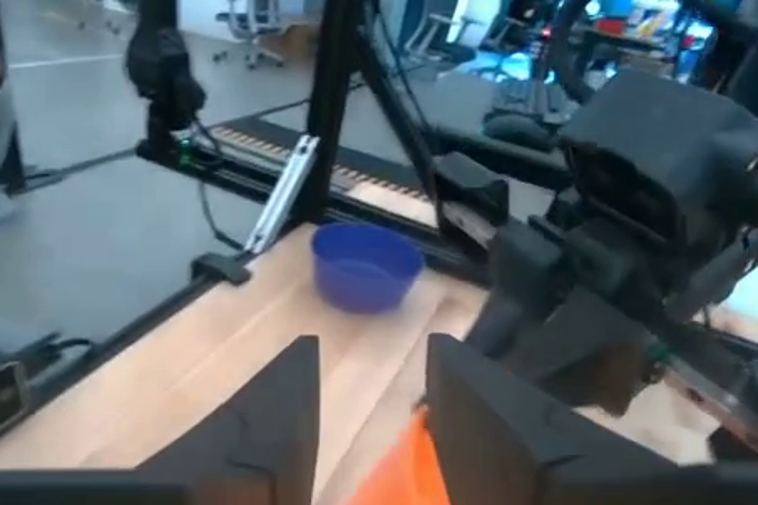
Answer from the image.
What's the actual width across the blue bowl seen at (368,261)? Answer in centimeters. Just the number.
11.1
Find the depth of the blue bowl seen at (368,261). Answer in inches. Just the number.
23.7
